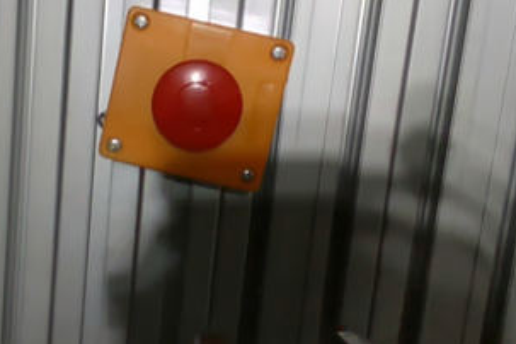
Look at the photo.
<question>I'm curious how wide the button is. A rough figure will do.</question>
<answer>4 cm</answer>
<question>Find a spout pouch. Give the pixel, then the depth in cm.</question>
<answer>not in frame</answer>
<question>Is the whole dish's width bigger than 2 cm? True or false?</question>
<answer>not in the image</answer>
